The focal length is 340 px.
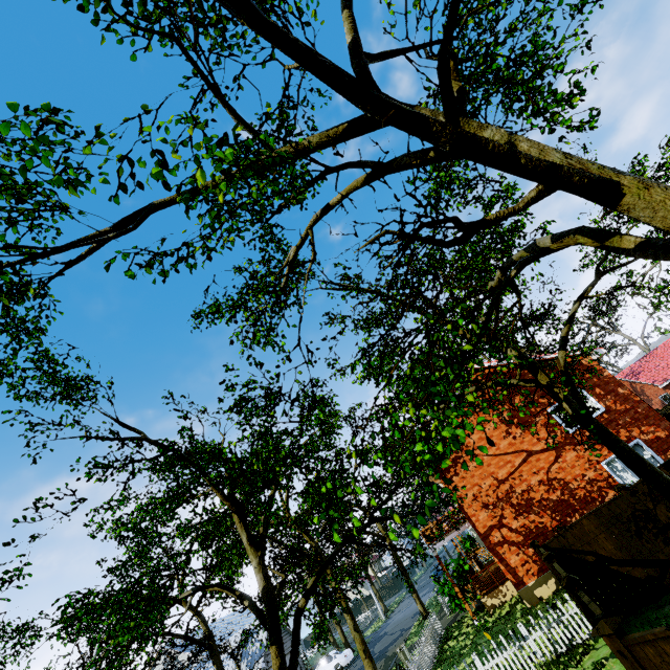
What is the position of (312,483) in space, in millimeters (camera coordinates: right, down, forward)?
(-1084, 7137, 16141)

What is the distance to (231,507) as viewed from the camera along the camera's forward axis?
12.4 m

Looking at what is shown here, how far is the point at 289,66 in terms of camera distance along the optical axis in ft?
24.8

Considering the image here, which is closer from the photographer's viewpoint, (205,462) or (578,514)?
(205,462)

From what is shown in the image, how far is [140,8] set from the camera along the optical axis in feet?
17.8

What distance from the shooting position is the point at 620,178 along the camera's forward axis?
4.15 meters

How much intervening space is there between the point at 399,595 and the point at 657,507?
194 feet

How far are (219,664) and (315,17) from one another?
104 feet

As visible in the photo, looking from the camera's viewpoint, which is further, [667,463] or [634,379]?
[634,379]

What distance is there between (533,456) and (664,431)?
5465 millimetres

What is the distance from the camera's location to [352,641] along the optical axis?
38750 mm

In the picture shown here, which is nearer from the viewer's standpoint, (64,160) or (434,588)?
(64,160)

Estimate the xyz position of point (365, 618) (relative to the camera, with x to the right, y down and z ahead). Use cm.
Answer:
(410, 3756, 4444)

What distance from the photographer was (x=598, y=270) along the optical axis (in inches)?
445

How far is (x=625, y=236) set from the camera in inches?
175

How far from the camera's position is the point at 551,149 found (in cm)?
471

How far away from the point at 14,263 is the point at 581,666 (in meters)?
16.3

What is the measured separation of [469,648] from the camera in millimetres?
14883

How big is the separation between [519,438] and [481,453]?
2059mm

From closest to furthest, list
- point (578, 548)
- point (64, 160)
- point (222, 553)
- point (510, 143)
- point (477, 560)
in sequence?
point (64, 160) < point (510, 143) < point (578, 548) < point (222, 553) < point (477, 560)

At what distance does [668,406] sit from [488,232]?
32472 mm

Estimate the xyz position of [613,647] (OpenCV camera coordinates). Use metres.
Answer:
(3.41, 3.82, 4.10)

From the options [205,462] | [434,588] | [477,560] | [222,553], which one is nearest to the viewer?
[205,462]
